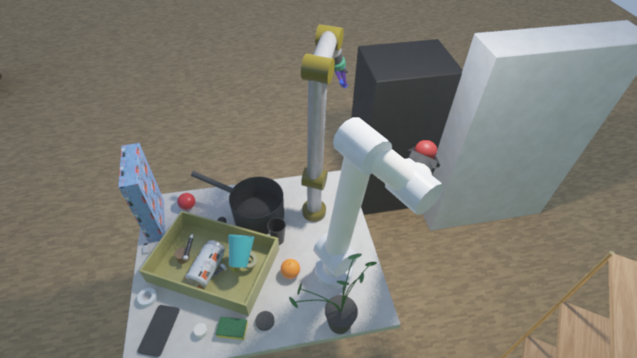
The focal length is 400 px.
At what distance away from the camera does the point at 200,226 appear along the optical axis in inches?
58.22

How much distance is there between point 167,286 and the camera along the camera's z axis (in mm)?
1302

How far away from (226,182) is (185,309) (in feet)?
4.479

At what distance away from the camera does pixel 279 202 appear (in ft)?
5.139

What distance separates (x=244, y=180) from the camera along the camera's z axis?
59.24 inches

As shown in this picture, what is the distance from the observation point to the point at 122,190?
1.222 metres

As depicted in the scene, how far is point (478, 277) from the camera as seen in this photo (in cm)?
213.4

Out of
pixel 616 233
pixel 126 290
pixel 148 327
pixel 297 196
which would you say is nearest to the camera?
pixel 148 327

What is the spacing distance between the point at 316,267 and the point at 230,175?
4.689 feet

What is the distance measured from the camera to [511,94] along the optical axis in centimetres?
165.3

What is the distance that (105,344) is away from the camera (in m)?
1.867

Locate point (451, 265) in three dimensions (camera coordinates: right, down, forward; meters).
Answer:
(0.731, 0.477, 2.182)

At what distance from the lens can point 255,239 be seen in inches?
55.63

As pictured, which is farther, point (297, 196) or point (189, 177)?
point (189, 177)

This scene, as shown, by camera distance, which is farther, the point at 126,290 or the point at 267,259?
the point at 126,290

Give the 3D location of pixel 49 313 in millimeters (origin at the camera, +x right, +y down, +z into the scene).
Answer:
(-1337, 670, 1965)

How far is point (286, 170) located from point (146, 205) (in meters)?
1.405

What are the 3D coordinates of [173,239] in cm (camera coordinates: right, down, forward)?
(-52.4, 21.7, 142.6)

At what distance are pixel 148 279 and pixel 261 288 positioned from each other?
0.375 m

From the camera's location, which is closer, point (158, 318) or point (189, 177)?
point (158, 318)

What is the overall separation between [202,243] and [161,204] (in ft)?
0.755

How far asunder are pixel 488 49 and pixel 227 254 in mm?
1260

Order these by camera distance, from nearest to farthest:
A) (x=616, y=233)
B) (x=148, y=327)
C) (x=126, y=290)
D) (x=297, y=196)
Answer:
(x=148, y=327) < (x=297, y=196) < (x=126, y=290) < (x=616, y=233)
